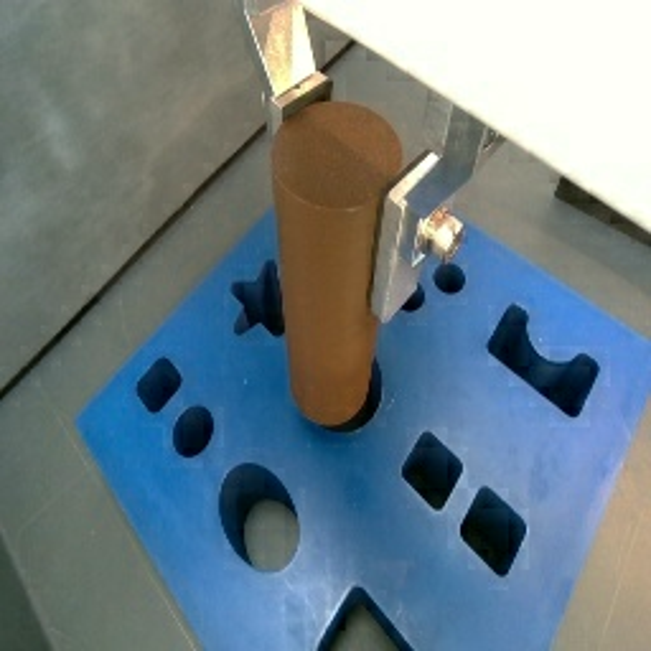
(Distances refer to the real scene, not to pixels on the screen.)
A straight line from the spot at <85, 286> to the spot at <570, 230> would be 38.7 cm long.
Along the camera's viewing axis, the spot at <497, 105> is 7.0 cm out.
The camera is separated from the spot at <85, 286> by 31.8 cm.
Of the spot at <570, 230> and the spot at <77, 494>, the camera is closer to the spot at <77, 494>.
